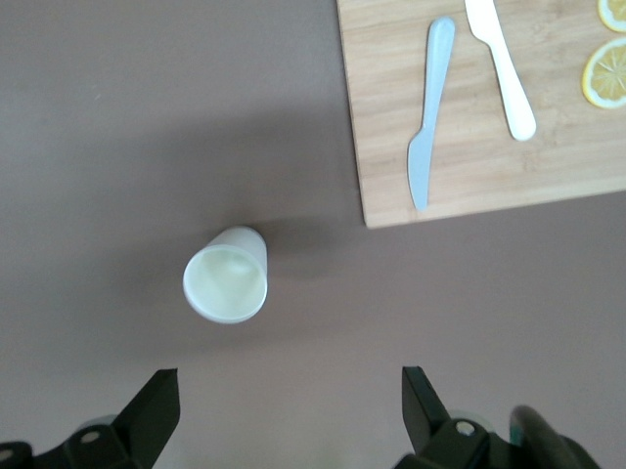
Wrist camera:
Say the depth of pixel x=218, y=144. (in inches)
Approximately 14.8 in
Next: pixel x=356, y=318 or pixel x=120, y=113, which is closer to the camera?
Pixel x=120, y=113
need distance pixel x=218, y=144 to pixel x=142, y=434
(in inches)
Approximately 12.0 in
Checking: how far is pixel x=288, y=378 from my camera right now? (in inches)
Approximately 18.9 in
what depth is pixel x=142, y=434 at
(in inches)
Approximately 4.6 in
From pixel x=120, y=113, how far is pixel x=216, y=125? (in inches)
Approximately 3.7 in
